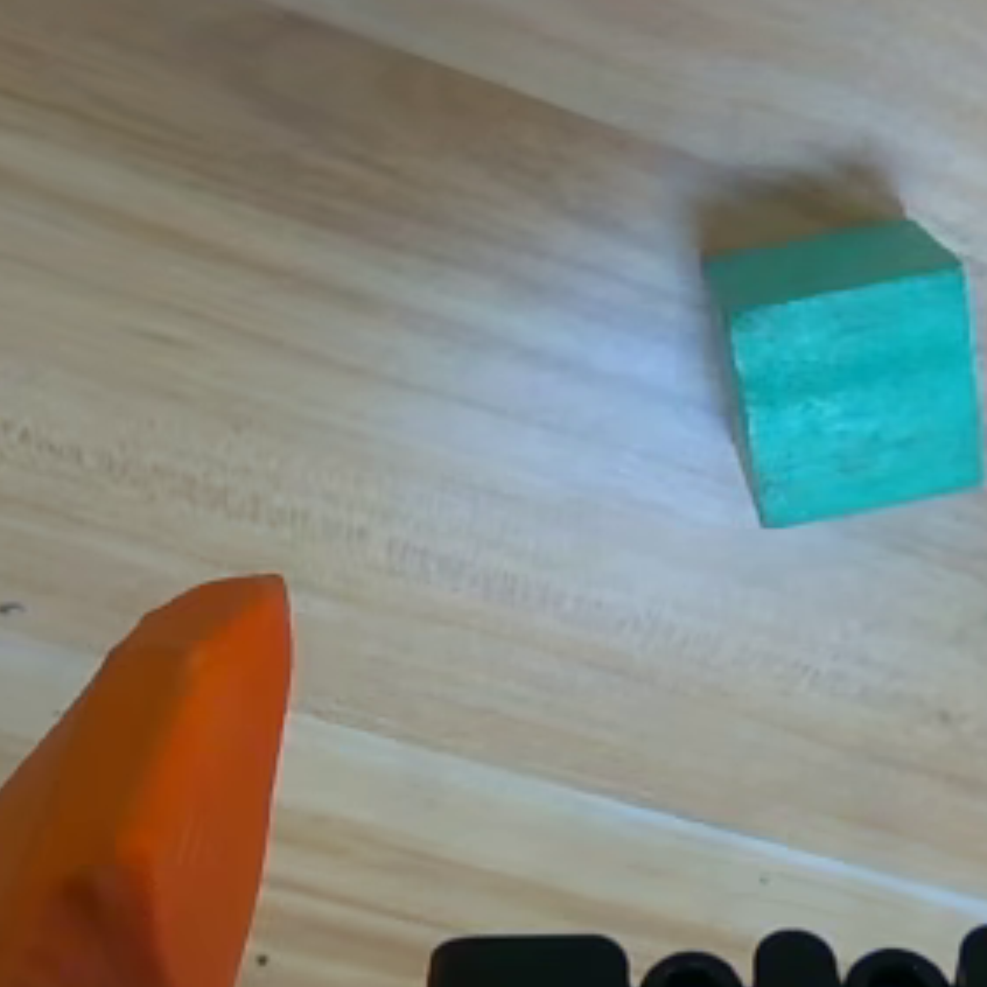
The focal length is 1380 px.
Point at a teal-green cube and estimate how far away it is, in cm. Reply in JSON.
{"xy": [848, 320], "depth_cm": 22.7}
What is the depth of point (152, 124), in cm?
24.8
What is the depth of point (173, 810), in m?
0.101
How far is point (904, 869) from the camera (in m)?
0.325
